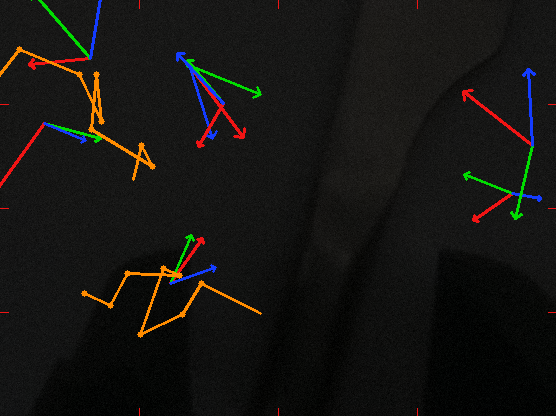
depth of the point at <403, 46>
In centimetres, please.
11.6
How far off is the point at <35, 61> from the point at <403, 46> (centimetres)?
5.4
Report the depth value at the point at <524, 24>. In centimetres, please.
11.7
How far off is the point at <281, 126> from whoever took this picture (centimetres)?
11.8
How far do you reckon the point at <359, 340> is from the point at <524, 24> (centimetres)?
5.1
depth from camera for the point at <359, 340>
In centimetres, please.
11.6
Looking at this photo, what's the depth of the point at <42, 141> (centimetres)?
11.9
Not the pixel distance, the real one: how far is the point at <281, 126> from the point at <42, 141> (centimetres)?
3.6
